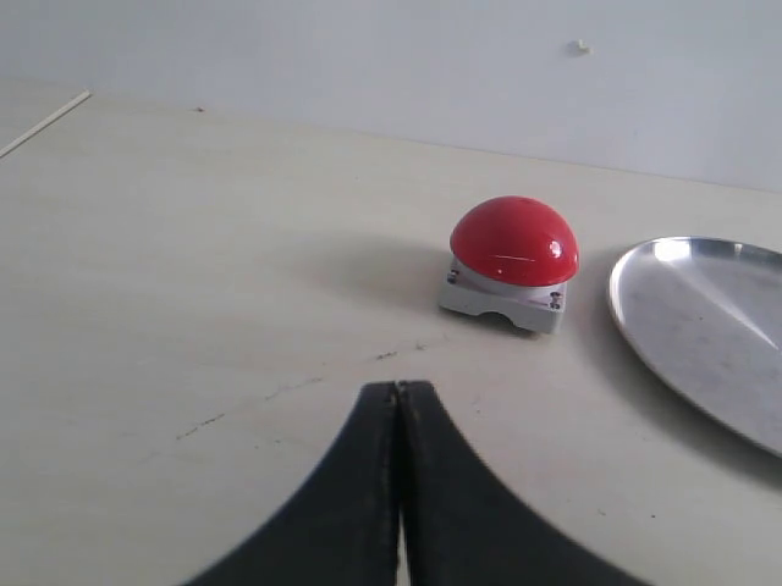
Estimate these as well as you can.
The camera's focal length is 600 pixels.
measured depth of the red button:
16 in
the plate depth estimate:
18 in
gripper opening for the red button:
3 in
